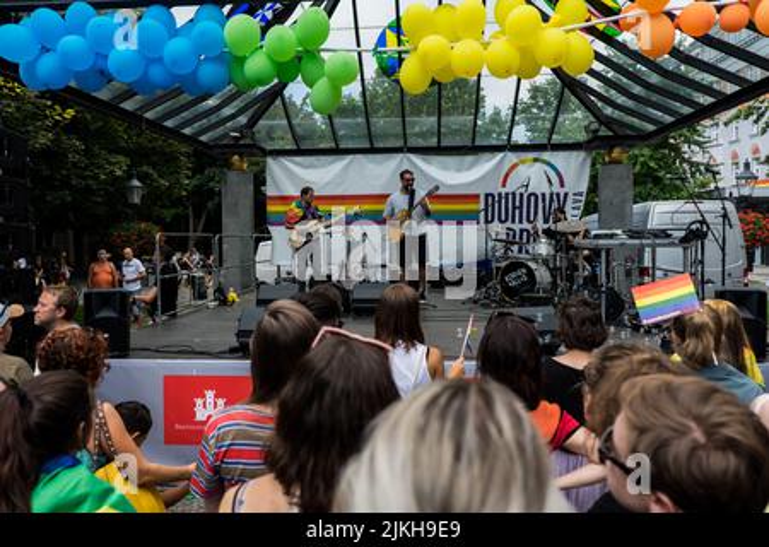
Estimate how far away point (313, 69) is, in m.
5.414
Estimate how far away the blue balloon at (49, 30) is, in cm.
500.0
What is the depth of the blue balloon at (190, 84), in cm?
531.6
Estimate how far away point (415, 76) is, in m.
5.295
